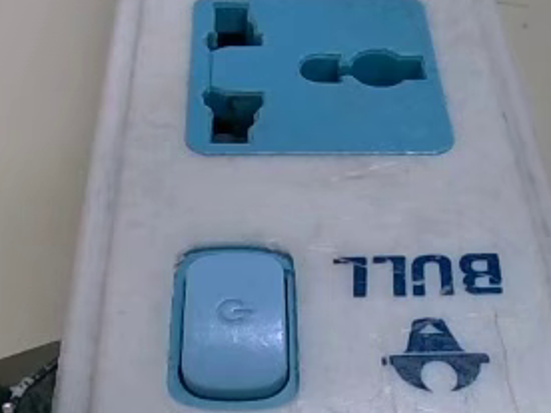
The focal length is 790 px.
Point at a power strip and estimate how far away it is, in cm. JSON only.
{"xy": [336, 386], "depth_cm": 7.8}
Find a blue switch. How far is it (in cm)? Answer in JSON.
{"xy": [234, 292], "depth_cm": 8.3}
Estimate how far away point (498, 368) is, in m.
0.08
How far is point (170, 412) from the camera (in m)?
0.08
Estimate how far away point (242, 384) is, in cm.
7.8
